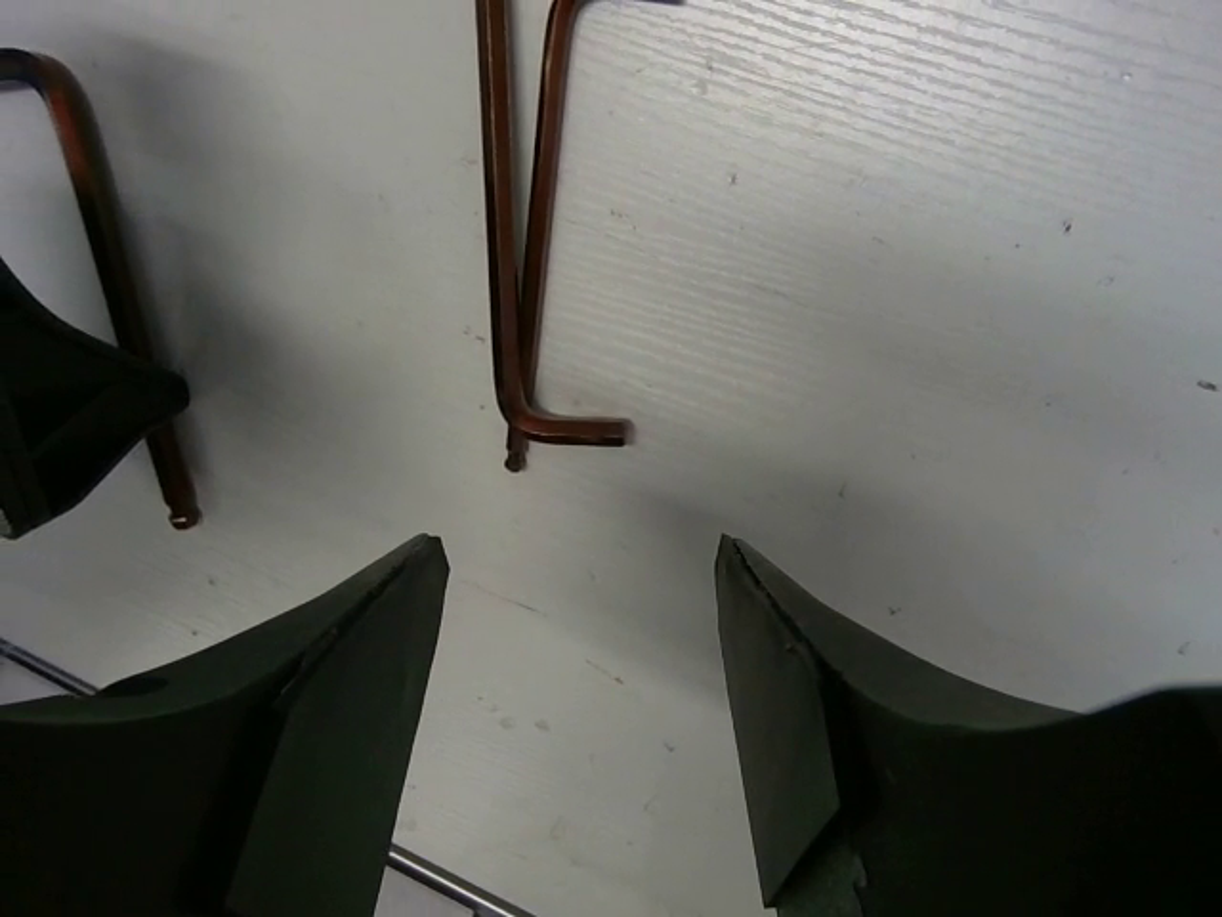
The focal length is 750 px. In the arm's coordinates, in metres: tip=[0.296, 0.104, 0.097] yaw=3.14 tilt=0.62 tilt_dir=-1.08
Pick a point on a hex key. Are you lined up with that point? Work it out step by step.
Hex key: pixel (35, 71)
Spot straight below the gripper: (682, 434)
Offset right in the picture: about -0.223 m
Offset up in the picture: about 0.106 m
Picture right, in the arm's axes = (cos(yaw), sin(yaw)) = (cos(3.14), sin(3.14)) = (-1.000, 0.002)
Picture up, in the arm's axes = (-sin(yaw), cos(yaw)) = (-0.002, -1.000)
Move = offset right * picture right + offset up * picture up = -0.223 * (-1.000, 0.002) + 0.106 * (-0.002, -1.000) = (0.223, -0.106) m
Target = tip + move = (0.296, 0.104) + (0.223, -0.106) = (0.519, -0.002) m
Length of the move = sqrt(0.223^2 + (-0.106)^2) = 0.247 m
Lined up (within 0.02 m)? 0.247 >= 0.02, so no
